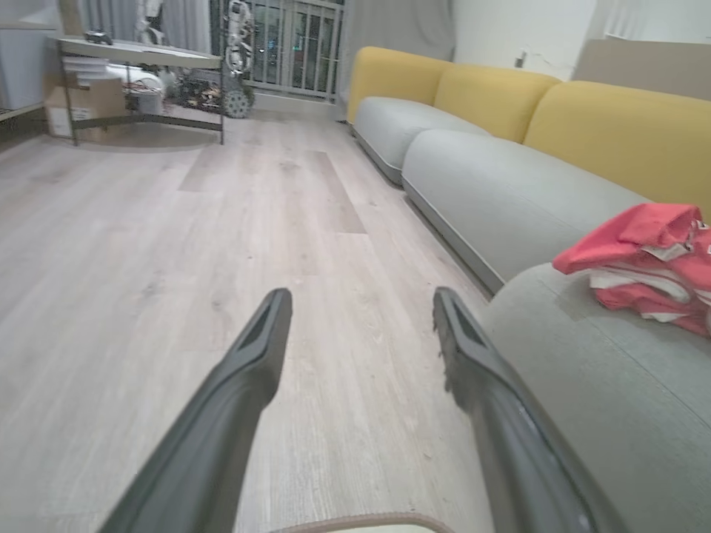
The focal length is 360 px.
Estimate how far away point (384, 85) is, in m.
2.83
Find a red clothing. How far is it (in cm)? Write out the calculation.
Position in the image: (668, 275)
Endpoints: (658, 320), (697, 207)
Size in pixels = √((697 - 658)² + (320 - 207)²) = 120 px
Physical size ≈ 15.1 cm
Depth = focal length · physical size / size in pixels = 360 · 15.1 / 120 = 45.3 cm
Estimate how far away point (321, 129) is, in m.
3.13
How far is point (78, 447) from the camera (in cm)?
55.1
